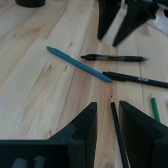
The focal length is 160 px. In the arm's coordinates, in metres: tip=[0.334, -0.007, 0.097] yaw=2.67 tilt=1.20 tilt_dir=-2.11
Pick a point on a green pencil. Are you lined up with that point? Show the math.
Green pencil: pixel (155, 108)
Going straight down, the gripper lands at: (86, 166)
Offset right in the image ~ 0.104 m
Offset up in the image ~ 0.086 m
Image right, in the arm's axes = (cos(yaw), sin(yaw)) = (cos(2.67), sin(2.67)) = (-0.891, 0.454)
Image up, in the arm's axes = (-sin(yaw), cos(yaw)) = (-0.454, -0.891)
Move = offset right * image right + offset up * image up = 0.104 * (-0.891, 0.454) + 0.086 * (-0.454, -0.891) = (-0.132, -0.029) m
Target = tip + move = (0.334, -0.007) + (-0.132, -0.029) = (0.202, -0.036) m
Length of the move = sqrt((-0.132)**2 + (-0.029)**2) = 0.135 m
Lined up (within 0.02 m)? 0.135 >= 0.02, so no
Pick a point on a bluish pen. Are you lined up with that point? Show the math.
Bluish pen: pixel (78, 64)
Going straight down, the gripper lands at: (86, 166)
Offset right in the image ~ -0.021 m
Offset up in the image ~ 0.168 m
Image right, in the arm's axes = (cos(yaw), sin(yaw)) = (cos(2.67), sin(2.67)) = (-0.891, 0.454)
Image up, in the arm's axes = (-sin(yaw), cos(yaw)) = (-0.454, -0.891)
Move = offset right * image right + offset up * image up = -0.021 * (-0.891, 0.454) + 0.168 * (-0.454, -0.891) = (-0.058, -0.159) m
Target = tip + move = (0.334, -0.007) + (-0.058, -0.159) = (0.276, -0.166) m
Length of the move = sqrt((-0.058)**2 + (-0.159)**2) = 0.169 m
Lined up (within 0.02 m)? 0.169 >= 0.02, so no
